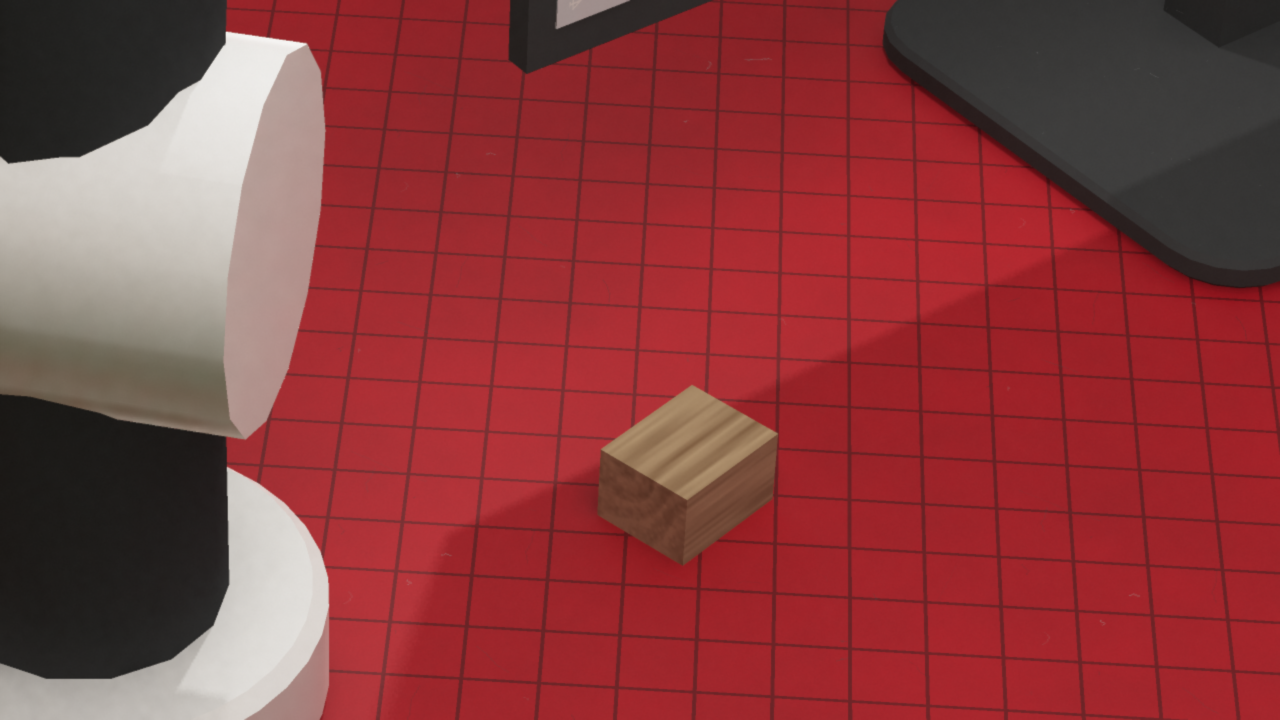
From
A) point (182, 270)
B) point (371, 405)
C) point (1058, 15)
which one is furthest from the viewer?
point (1058, 15)

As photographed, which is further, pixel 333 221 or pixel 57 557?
pixel 333 221

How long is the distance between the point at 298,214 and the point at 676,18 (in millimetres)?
351

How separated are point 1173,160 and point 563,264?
188 millimetres

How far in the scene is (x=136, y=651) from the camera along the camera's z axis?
40.25 inches

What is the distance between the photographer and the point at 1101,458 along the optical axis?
1.162m

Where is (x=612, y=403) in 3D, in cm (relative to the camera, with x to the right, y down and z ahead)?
(-0.8, 1.2, 117.1)

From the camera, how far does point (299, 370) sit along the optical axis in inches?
46.31

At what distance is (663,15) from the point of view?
1.119 m

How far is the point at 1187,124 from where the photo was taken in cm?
127.2

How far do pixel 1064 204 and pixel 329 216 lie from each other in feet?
0.717

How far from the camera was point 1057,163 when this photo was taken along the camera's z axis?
1256mm

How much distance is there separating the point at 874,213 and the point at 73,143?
0.371m

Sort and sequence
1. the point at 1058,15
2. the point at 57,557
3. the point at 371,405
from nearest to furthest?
the point at 57,557, the point at 371,405, the point at 1058,15

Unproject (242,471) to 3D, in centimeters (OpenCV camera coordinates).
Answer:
(-10.8, 3.0, 114.1)

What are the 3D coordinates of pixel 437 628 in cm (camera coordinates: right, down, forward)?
(-5.3, 7.0, 109.5)

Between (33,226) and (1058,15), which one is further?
(1058,15)

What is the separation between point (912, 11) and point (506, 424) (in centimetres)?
23.2

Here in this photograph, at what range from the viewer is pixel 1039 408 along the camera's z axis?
3.865 ft

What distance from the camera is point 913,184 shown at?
1.259 meters

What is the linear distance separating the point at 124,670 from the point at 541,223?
0.259m

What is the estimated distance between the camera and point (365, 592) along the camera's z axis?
1.105m
